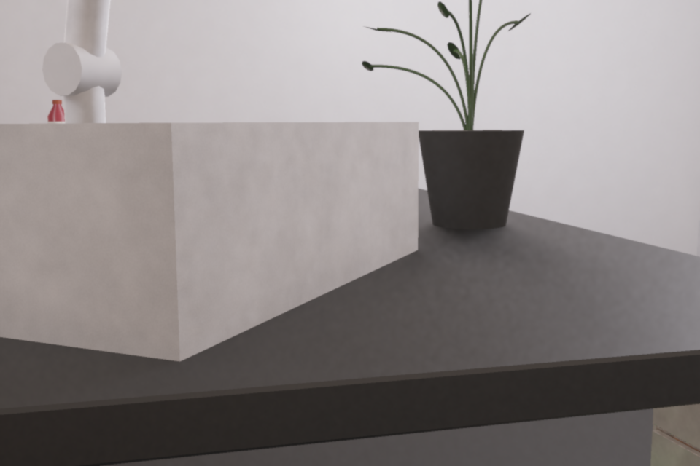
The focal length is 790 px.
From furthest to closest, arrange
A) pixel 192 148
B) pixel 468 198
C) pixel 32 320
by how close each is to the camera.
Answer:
1. pixel 468 198
2. pixel 32 320
3. pixel 192 148

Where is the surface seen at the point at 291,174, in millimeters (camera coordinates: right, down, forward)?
(-37, -37, 501)

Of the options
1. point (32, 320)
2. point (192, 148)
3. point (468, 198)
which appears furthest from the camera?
point (468, 198)

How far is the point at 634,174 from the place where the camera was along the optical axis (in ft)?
14.597

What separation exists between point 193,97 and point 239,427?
3.455 meters

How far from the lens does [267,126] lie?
470 mm

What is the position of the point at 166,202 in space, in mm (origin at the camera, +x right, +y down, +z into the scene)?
(-91, -15, 390)

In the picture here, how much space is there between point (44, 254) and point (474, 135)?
0.536m

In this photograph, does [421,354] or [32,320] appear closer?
[421,354]

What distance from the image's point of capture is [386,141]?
2.147ft

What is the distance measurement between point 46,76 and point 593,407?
946 millimetres

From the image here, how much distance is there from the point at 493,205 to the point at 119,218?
0.555 metres

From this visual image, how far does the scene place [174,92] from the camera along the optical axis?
143.31 inches

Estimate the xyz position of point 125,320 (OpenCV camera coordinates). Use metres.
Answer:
(-0.117, 0.046, 0.410)

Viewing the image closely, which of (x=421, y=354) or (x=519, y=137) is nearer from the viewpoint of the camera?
(x=421, y=354)

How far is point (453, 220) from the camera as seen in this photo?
2.918 ft

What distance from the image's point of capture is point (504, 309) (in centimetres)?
50.7

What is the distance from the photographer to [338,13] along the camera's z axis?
3822 millimetres

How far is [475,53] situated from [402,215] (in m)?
0.294

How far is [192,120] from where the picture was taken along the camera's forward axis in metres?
3.680

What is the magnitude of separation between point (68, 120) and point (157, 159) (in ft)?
2.611

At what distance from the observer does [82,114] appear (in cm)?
110.9

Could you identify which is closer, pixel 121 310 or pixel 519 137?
pixel 121 310
